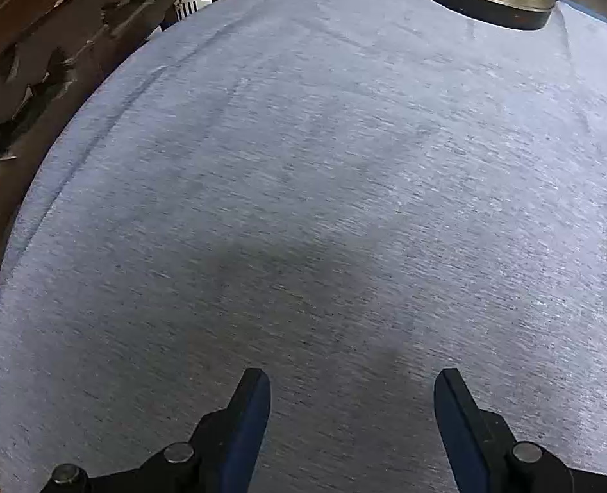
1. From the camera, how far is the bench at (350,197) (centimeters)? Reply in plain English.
The bench at (350,197) has a depth from the camera of 21.2 cm.
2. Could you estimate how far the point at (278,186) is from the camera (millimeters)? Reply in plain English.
The point at (278,186) is at a depth of 219 mm.
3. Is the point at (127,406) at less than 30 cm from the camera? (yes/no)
yes
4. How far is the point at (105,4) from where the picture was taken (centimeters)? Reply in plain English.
The range from the camera to the point at (105,4) is 29.1 cm.
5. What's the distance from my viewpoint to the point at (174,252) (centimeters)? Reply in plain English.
The distance between the lens and the point at (174,252) is 20.1 cm.
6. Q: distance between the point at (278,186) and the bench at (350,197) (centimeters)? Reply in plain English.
The estimated distance from the bench at (350,197) to the point at (278,186) is 4.1 cm.
